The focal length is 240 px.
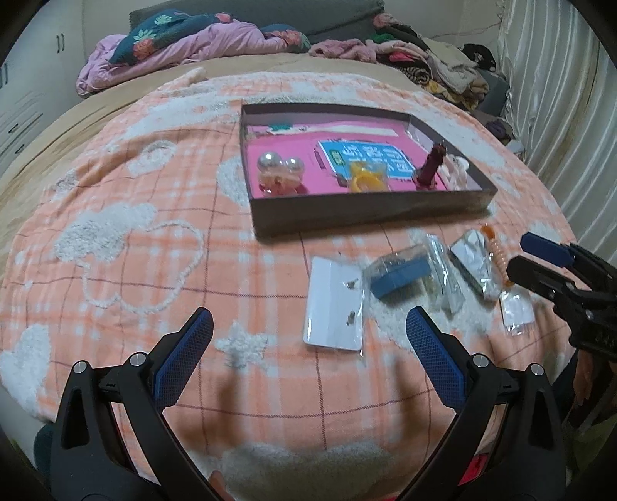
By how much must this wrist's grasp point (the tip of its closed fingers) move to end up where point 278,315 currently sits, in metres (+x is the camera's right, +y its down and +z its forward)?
(-0.019, 0.012, 0.024)

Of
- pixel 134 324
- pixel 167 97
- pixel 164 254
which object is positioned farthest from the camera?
pixel 167 97

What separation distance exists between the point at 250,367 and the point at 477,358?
12.5 centimetres

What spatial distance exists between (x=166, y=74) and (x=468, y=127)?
1256mm

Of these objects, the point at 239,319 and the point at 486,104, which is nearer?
the point at 239,319

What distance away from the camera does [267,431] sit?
111 mm

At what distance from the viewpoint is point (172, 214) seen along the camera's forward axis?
0.19 metres

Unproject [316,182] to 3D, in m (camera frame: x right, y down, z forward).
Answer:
(0.009, -0.066, 0.241)

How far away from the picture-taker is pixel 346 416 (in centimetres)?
12.0

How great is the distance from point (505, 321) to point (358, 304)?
0.529 feet

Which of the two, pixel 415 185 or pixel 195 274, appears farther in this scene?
pixel 415 185

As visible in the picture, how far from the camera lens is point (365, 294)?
0.563ft

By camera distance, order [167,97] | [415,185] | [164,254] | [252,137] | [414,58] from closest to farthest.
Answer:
[164,254] < [415,185] < [252,137] < [167,97] < [414,58]

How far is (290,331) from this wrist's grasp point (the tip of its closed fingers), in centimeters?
3.0

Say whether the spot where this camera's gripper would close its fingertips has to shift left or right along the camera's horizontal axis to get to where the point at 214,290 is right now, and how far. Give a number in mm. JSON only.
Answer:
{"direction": "left", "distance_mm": 66}

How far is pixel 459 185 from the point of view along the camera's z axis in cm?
25.4

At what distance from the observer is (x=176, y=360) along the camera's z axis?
0.07m

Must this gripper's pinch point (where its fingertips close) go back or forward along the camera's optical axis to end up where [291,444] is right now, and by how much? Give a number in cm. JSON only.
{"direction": "back", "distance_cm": 2.3}

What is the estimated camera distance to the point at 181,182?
0.745 ft

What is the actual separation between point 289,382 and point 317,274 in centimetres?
7.5

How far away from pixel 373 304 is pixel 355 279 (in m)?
0.02

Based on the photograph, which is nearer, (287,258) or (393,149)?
(287,258)

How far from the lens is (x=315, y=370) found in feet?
0.45

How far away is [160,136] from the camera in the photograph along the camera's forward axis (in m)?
0.26

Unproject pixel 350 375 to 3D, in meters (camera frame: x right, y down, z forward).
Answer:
(0.027, 0.084, 0.135)

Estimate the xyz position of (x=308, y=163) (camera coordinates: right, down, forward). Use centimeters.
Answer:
(0.1, -9.3, 26.1)

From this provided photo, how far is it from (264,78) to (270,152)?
535 mm
